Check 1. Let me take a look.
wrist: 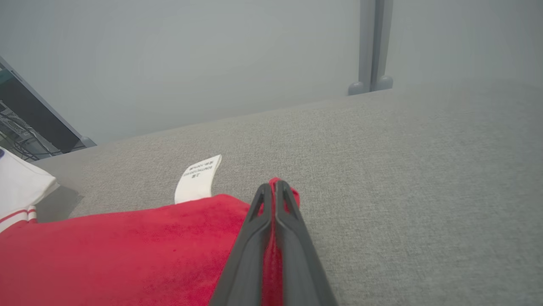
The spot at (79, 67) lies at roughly 581 millimetres from the camera.
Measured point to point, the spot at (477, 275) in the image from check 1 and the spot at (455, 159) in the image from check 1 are 99 millimetres apart.
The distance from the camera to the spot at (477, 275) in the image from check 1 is 117 millimetres.
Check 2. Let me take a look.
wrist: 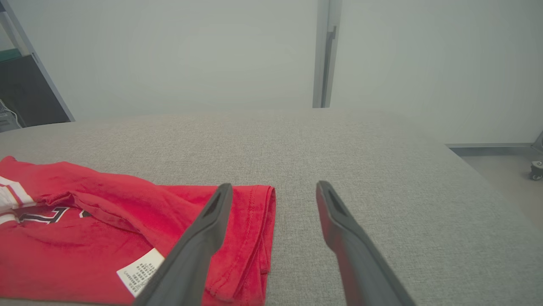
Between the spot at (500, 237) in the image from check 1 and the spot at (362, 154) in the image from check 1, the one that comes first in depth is the spot at (500, 237) in the image from check 1.
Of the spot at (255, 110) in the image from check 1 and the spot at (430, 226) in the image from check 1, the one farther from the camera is the spot at (255, 110) in the image from check 1.
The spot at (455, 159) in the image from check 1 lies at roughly 175 millimetres from the camera.
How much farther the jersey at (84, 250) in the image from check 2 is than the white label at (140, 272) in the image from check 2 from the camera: 35 millimetres.
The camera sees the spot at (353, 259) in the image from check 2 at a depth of 68 millimetres.
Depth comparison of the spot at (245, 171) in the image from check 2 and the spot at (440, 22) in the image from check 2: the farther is the spot at (440, 22) in the image from check 2.
